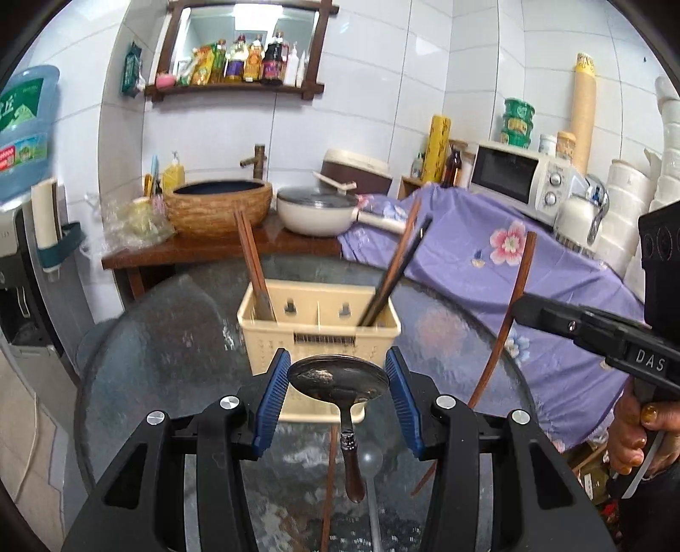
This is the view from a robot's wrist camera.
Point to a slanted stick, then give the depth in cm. 508,314, 13.6 cm
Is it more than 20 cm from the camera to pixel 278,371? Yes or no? No
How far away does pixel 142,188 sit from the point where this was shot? 84.1 cm
